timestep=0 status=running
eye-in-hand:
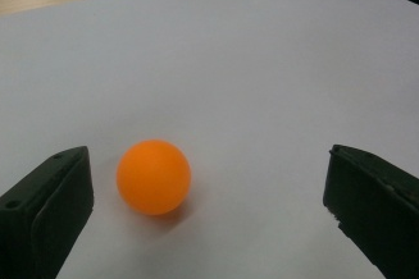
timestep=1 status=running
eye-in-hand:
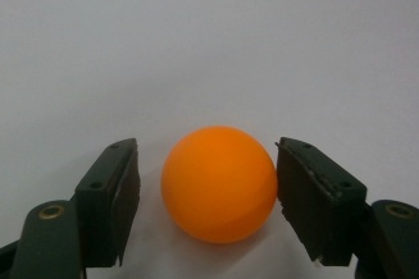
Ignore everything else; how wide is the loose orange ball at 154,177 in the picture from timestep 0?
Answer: about 1.5 inches
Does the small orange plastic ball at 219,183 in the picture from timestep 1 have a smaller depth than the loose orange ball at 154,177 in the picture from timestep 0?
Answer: yep
